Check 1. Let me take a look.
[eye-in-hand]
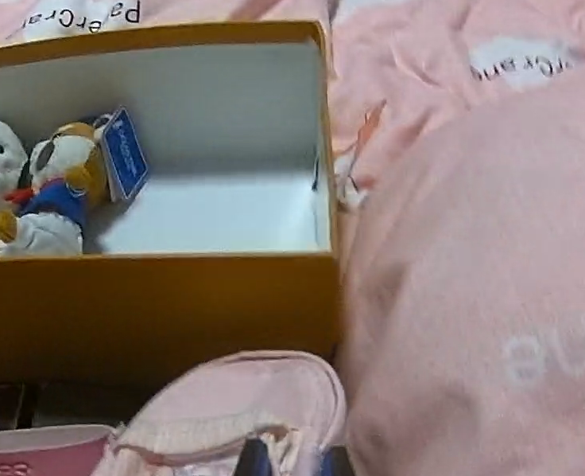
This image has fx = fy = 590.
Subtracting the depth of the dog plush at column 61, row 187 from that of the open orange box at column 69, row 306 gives -12.1 centimetres.
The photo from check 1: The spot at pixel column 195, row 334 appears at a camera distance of 24.0 centimetres.
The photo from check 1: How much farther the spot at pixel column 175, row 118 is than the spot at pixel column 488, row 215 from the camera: 19.4 centimetres.
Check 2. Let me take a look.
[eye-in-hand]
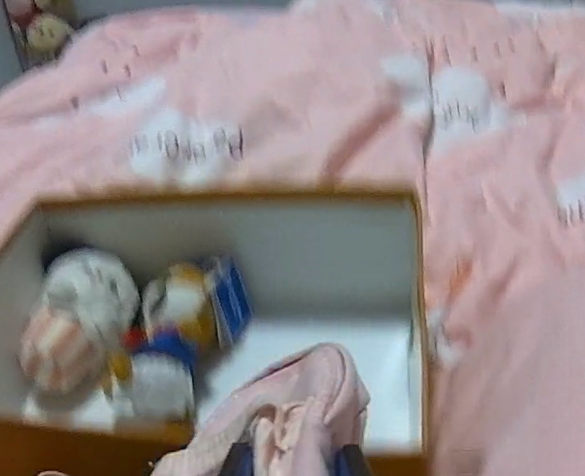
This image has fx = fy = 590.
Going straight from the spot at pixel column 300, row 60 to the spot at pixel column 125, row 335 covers 39.9 centimetres.
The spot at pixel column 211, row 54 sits 73.7 centimetres from the camera.
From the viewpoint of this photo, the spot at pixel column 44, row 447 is 26.4 centimetres away.
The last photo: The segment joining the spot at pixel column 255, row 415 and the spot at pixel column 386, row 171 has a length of 45.2 centimetres.
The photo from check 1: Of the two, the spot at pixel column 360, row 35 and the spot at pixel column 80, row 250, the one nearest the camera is the spot at pixel column 80, row 250.
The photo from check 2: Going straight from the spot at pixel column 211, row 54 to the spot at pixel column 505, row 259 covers 46.5 centimetres.
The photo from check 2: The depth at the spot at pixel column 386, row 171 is 56.1 centimetres.
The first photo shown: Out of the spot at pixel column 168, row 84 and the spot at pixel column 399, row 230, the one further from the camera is the spot at pixel column 168, row 84.
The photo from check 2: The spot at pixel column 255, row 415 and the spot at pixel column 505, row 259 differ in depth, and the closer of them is the spot at pixel column 255, row 415.
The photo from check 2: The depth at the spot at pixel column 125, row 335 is 41.4 centimetres.
